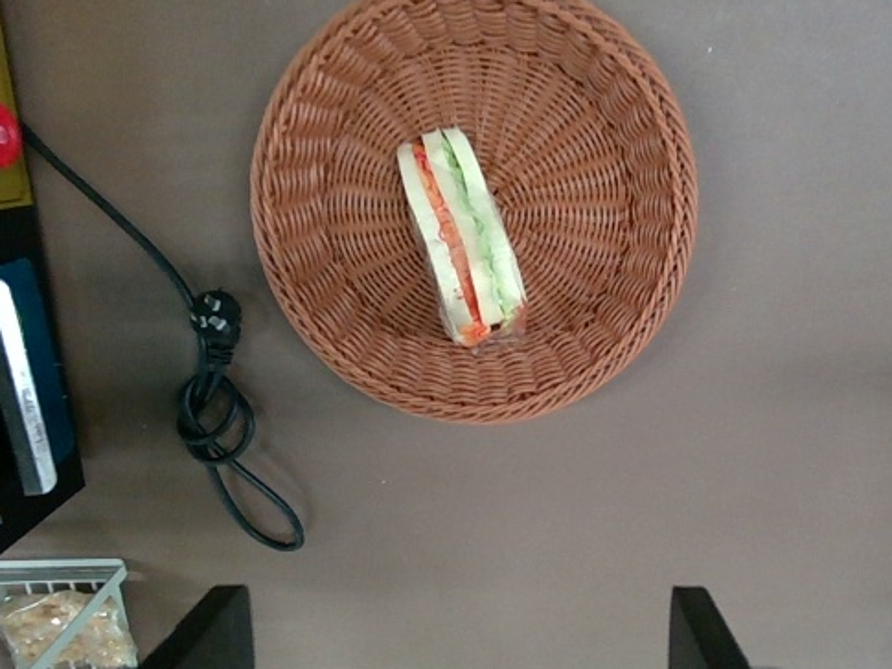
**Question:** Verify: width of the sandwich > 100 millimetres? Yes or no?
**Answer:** No

